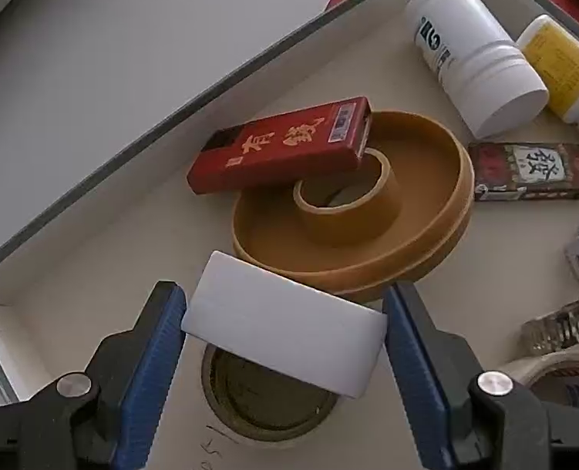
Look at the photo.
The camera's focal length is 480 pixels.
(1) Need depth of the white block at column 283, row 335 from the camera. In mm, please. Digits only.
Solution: 111
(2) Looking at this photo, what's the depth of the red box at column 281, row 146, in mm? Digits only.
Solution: 163
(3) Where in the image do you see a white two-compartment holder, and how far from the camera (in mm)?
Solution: no white two-compartment holder visible
